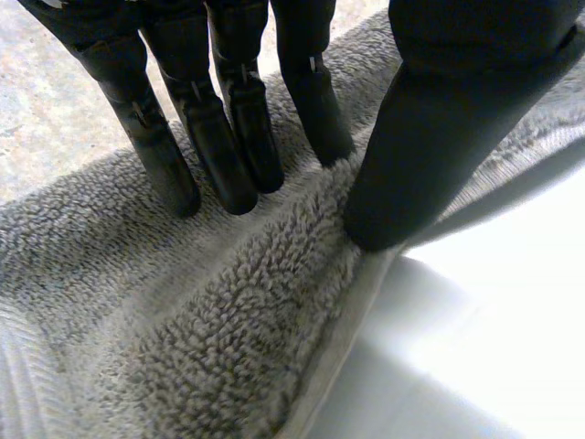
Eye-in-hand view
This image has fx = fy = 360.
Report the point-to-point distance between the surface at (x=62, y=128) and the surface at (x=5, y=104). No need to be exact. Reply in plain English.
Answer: Approximately 6 cm.
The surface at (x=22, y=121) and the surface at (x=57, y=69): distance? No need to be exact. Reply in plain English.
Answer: Roughly 8 cm in a straight line.
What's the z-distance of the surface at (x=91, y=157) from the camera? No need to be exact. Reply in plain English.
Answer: Roughly 51 cm from the viewpoint.
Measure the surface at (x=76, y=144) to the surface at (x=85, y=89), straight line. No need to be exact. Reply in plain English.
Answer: ~8 cm
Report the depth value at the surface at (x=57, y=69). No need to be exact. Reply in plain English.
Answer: 48 cm, roughly.
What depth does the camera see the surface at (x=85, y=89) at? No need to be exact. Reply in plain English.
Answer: That's 50 cm.
